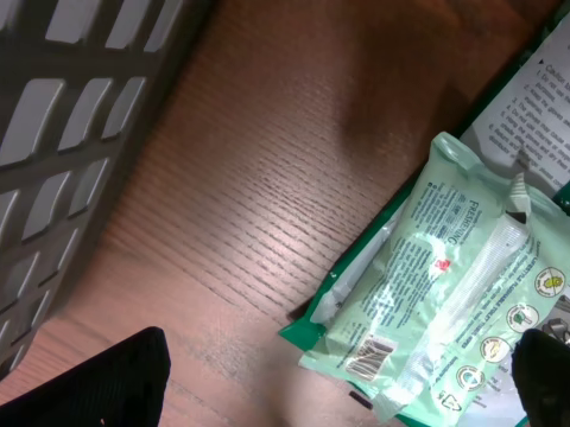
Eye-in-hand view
Query: Along the approach axis only, how far from the fingertips to the pale green pouch?
Result: 6.5 cm
Query: Quick one: lateral offset from the jaws to the pale green pouch?
Result: 5.7 cm to the right
